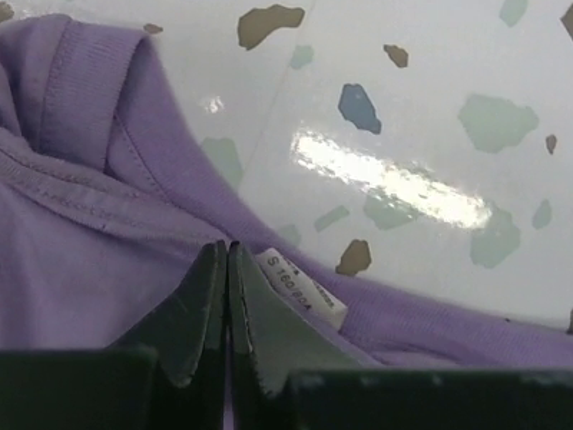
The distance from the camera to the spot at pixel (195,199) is 6.4 inches.
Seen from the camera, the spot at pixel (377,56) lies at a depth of 6.2 inches.
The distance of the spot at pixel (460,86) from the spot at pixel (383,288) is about 2.4 inches.
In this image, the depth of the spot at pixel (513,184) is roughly 6.5 inches.
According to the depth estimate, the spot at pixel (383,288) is 6.6 inches from the camera.
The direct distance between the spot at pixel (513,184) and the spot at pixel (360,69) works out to 2.1 inches.
